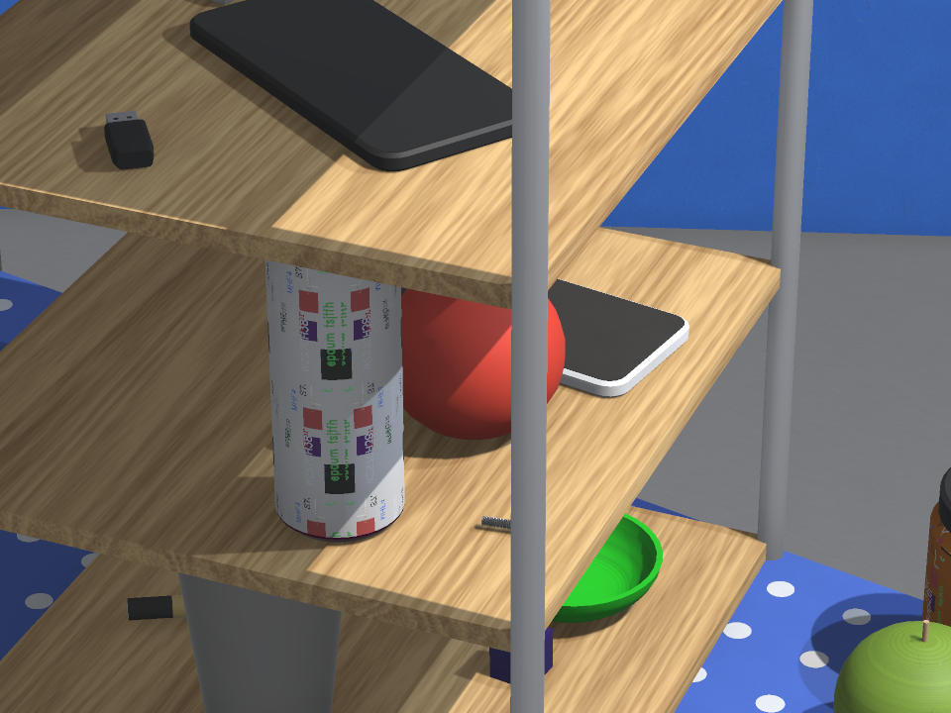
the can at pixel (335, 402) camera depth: 1.27 metres
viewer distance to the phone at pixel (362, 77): 1.31 metres
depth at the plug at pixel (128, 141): 1.26 metres
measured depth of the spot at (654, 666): 1.49 metres
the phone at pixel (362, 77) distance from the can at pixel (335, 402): 0.14 metres
